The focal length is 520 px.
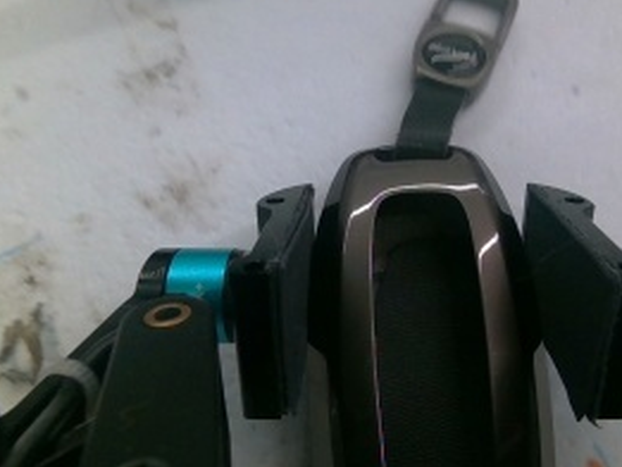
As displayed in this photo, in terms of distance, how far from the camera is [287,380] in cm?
7.7

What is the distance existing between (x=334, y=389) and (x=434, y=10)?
0.352ft

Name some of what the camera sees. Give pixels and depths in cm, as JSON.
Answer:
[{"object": "car key fob", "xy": [430, 318], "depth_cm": 9.0}]

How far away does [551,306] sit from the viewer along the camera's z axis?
0.272 ft

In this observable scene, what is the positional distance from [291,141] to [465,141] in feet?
0.140

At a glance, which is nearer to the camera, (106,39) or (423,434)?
(423,434)

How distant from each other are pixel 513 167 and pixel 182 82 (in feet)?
0.286

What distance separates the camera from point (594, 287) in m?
0.070

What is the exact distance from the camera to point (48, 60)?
14.5cm

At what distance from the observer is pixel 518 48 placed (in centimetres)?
13.3

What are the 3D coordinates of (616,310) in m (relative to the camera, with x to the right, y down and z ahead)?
(0.041, 0.011, 0.066)

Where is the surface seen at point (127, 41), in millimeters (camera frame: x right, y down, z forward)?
(-49, -52, 146)

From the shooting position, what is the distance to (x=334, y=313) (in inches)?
3.48

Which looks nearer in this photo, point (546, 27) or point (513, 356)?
point (513, 356)

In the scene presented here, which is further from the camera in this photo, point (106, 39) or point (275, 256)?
point (106, 39)

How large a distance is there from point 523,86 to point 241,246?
8.2 cm

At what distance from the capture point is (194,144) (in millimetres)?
129

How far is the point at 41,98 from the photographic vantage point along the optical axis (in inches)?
5.50
